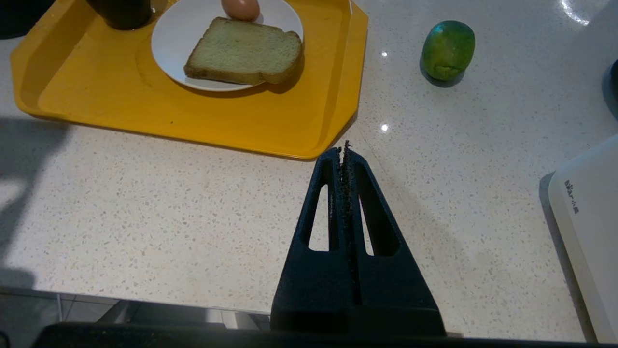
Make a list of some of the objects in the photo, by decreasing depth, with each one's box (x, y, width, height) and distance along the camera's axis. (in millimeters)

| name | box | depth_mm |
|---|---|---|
| white plate | [151, 0, 153, 91] | 403 |
| yellow tray | [11, 0, 357, 158] | 401 |
| bread slice | [184, 17, 118, 68] | 382 |
| green mango | [421, 21, 54, 60] | 373 |
| white appliance | [548, 135, 70, 208] | 283 |

